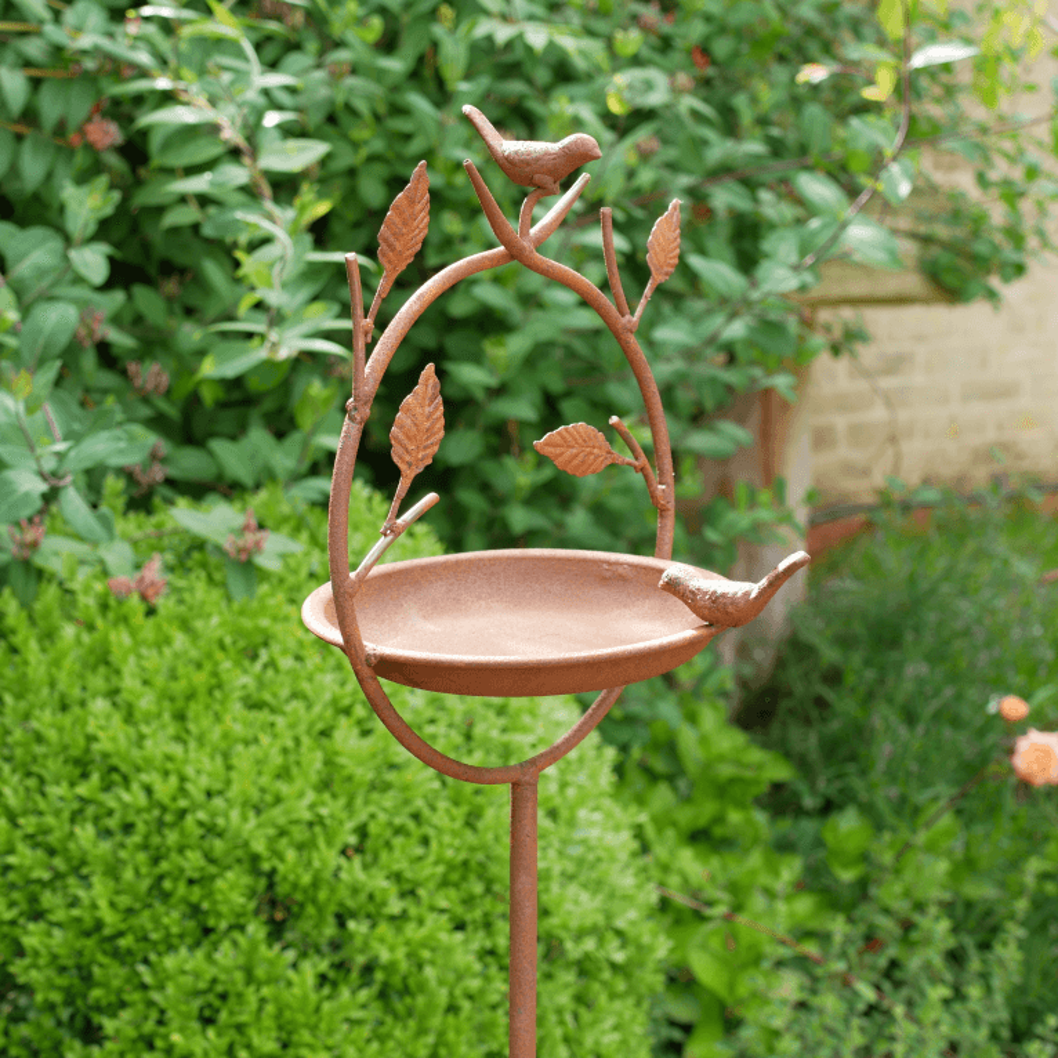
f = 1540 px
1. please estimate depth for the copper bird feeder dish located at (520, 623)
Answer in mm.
1018 millimeters.
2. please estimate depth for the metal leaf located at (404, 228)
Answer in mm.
860 millimeters.
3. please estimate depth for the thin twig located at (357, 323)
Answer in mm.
855 millimeters.
